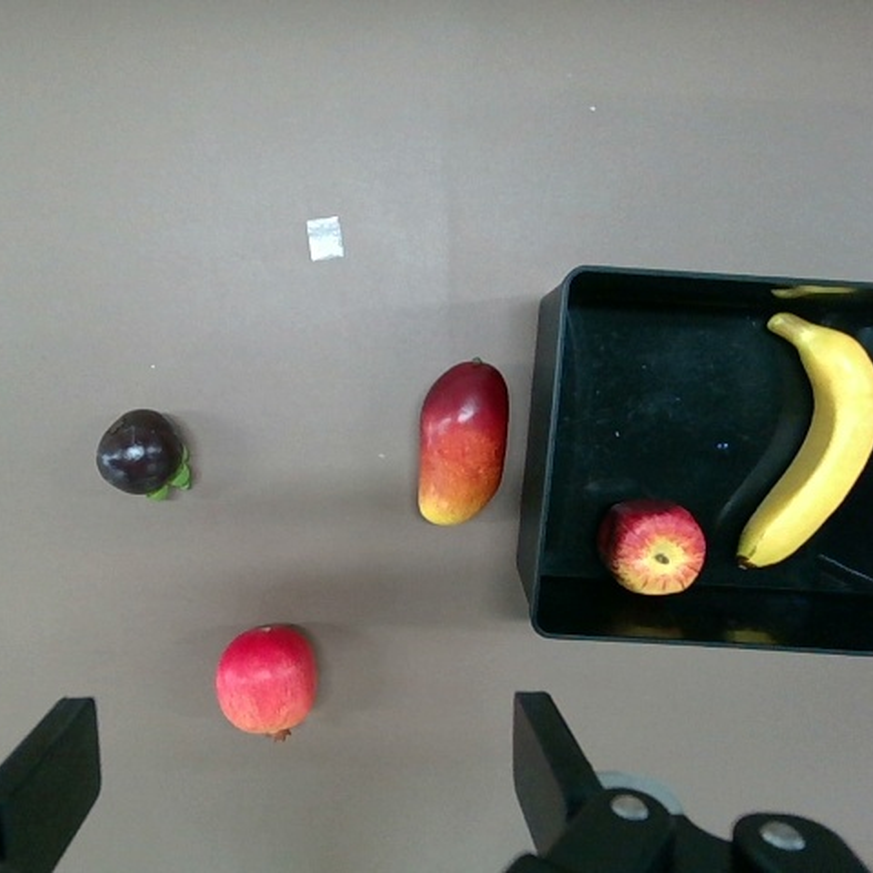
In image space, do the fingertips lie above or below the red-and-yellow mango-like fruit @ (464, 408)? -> below
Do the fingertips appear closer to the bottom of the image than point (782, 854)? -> no
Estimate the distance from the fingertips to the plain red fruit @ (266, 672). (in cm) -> 36.7 cm
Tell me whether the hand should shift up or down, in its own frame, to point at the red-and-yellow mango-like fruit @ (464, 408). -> up
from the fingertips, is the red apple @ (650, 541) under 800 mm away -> yes
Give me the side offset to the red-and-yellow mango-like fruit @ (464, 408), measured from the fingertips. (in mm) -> right by 86 mm
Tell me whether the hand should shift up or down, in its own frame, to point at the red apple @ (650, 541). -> down
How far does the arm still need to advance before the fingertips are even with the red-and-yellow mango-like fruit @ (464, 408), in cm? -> 33.1 cm
